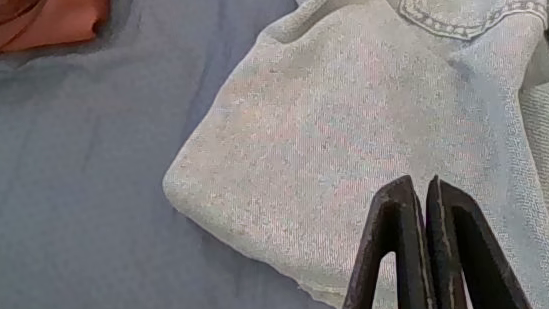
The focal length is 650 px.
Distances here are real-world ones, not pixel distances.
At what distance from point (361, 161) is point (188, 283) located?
13.1 cm

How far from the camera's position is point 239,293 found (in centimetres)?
39.5

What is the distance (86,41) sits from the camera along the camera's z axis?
19.49 inches

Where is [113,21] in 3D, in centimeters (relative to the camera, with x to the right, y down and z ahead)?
(-11.6, -9.7, 50.5)

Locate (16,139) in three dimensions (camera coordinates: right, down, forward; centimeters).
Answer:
(-16.9, -0.8, 45.9)

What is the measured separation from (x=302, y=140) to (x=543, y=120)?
0.143 m

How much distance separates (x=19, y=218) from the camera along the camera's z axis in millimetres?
433

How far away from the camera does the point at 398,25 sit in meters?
0.429

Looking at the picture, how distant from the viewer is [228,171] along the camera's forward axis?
38.5 cm

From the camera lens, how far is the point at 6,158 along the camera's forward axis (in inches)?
17.82

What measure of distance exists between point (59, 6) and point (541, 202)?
35.0 centimetres

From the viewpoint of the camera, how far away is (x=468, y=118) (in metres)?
0.386

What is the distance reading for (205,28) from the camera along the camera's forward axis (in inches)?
19.60

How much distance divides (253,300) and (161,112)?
5.96 inches

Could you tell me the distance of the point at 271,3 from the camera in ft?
1.664

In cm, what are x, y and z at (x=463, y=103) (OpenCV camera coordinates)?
(11.9, -3.2, 39.2)

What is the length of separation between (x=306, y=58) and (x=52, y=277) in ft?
0.687

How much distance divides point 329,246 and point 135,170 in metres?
0.152
